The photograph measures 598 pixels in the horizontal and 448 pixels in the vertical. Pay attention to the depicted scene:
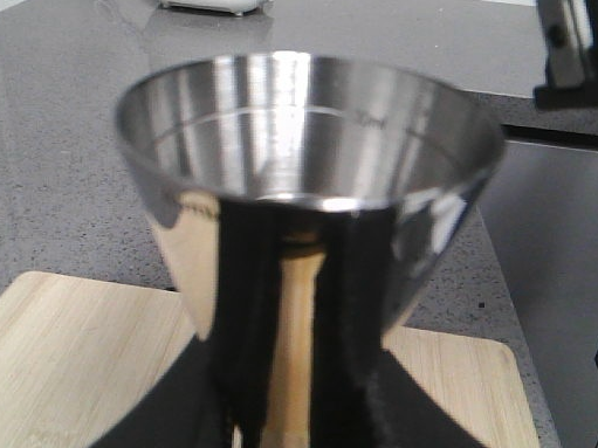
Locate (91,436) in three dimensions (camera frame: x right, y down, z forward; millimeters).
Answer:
(-89, 90, 254)

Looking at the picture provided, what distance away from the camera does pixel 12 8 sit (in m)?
0.84

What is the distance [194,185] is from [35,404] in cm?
24.9

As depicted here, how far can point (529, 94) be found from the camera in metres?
0.75

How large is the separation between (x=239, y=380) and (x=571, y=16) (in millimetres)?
88

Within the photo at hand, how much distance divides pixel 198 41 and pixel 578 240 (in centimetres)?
60.4

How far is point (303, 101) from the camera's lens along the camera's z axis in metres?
0.10

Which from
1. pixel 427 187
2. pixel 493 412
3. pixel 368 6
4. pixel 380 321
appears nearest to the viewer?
pixel 380 321

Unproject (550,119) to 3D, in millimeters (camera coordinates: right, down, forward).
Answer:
(322, -134, 744)

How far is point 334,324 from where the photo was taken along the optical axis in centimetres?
6.5

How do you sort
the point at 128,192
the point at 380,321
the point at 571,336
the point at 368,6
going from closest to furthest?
the point at 380,321 < the point at 128,192 < the point at 571,336 < the point at 368,6

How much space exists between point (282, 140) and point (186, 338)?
22.4 cm

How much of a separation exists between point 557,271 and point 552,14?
824 millimetres

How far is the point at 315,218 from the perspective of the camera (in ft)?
0.18

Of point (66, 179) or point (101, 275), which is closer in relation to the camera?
point (101, 275)

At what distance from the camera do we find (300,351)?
0.223 feet

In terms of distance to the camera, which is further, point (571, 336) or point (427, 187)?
point (571, 336)

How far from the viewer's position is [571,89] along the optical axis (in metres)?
0.11

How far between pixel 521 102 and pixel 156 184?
0.76 metres

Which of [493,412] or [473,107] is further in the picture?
[493,412]

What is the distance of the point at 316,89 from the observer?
10.1 centimetres

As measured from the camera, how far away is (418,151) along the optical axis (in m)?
0.10

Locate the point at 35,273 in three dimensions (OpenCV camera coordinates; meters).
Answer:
(-0.152, 0.028, 0.335)
